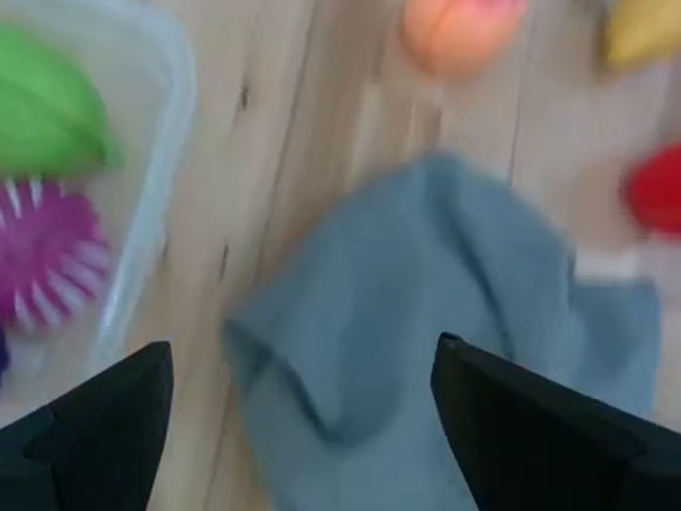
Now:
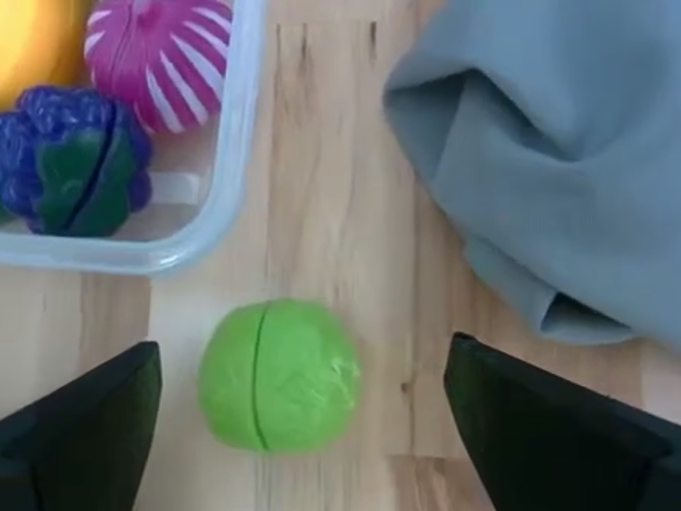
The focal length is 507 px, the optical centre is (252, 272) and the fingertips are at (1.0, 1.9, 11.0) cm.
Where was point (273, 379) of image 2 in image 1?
out of view
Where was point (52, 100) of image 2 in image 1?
out of view
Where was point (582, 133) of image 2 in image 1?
[343, 422]
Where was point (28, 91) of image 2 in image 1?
out of view
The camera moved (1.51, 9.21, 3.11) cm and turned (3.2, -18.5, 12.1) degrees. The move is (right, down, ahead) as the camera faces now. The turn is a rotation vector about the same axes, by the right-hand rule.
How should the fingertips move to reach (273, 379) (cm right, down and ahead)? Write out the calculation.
In image 1: out of view, so can't triangulate
Depth ≈ 14.7 cm
Right of the camera = (x - centre x) × depth / focal length = (273 - 252) × 14.7 / 507 = 0.6 cm
Down from the camera = (y - centre y) × depth / focal length = (379 - 272) × 14.7 / 507 = 3.1 cm
From the fingertips = (right, down, depth) - fingertips = (0.6, 3.1, 14.7) - (1.0, 1.9, 11.0) = (-0.4, 1.2, 3.7) cm
Between the fingers? no
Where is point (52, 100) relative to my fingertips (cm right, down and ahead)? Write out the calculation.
In image 1: out of view, so can't triangulate
Depth ≈ 14.7 cm
Right of the camera ≈ -5.9 cm
Down from the camera ≈ -5.1 cm
From the fingertips = (right, down, depth) - fingertips = (-5.9, -5.1, 14.7) - (1.0, 1.9, 11.0) = (-6.9, -7.0, 3.7) cm
Between the fingers? no
